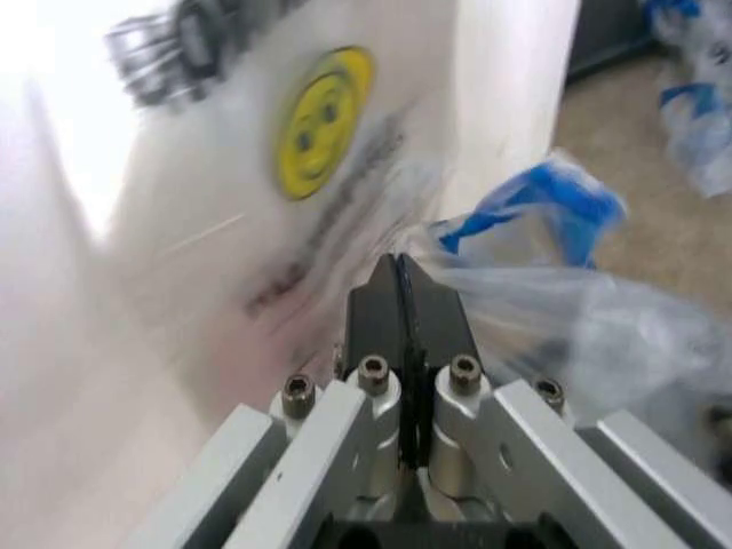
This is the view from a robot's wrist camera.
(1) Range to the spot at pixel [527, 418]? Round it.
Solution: 7 cm
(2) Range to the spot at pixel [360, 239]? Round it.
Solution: 36 cm
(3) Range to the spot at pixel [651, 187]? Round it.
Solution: 70 cm
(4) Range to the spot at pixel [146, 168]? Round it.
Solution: 20 cm
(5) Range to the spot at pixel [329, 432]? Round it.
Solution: 7 cm
